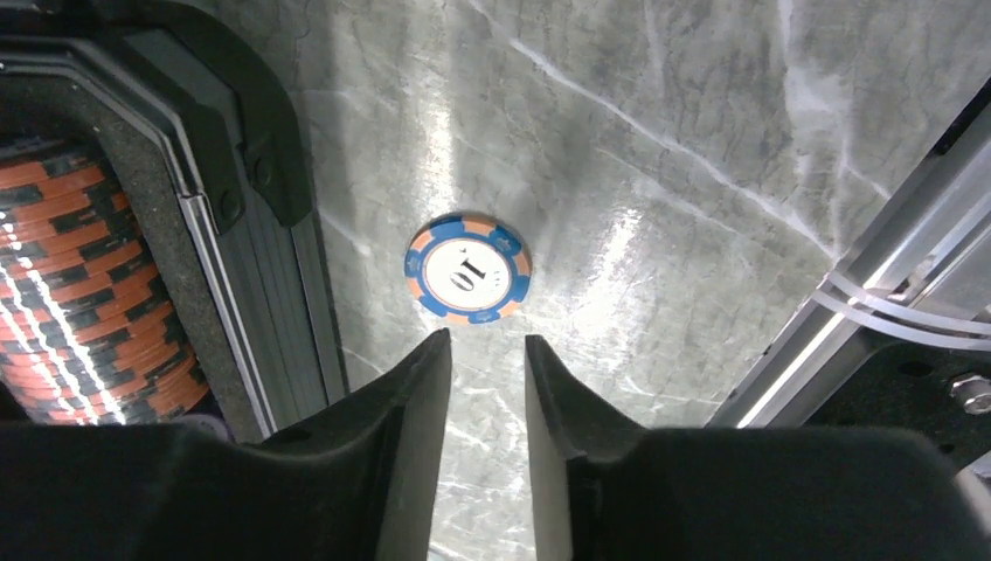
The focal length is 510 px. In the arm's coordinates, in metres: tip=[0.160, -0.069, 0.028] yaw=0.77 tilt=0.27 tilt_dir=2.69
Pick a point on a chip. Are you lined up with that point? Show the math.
Chip: pixel (469, 265)
Going straight down, the gripper lands at: (493, 298)
Offset right in the image ≈ -0.007 m
Offset up in the image ≈ 0.013 m
Image right, in the arm's axes = (cos(yaw), sin(yaw)) = (cos(0.77), sin(0.77)) = (0.718, 0.696)
Image up, in the arm's axes = (-sin(yaw), cos(yaw)) = (-0.696, 0.718)
Move = offset right * image right + offset up * image up = -0.007 * (0.718, 0.696) + 0.013 * (-0.696, 0.718) = (-0.014, 0.004) m
Target = tip + move = (0.160, -0.069) + (-0.014, 0.004) = (0.146, -0.065) m
Length of the move = sqrt((-0.014)^2 + 0.004^2) = 0.015 m
Lined up (within 0.02 m)? 0.015 < 0.02, so yes
